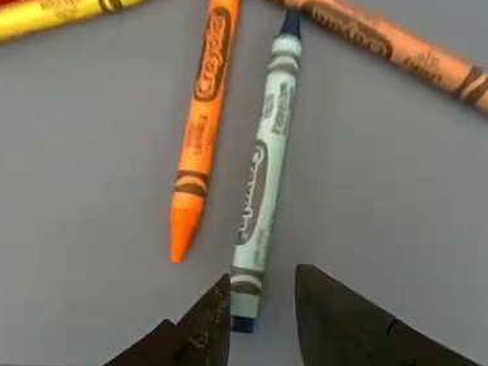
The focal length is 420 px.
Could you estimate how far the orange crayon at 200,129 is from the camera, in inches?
I'd estimate 4.6 in.
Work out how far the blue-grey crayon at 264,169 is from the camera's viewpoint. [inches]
Roughly 4.5 in.
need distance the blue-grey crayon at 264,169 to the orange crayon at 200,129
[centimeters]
Estimated: 2.1 cm.
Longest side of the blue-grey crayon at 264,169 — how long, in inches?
3.6 in, roughly.
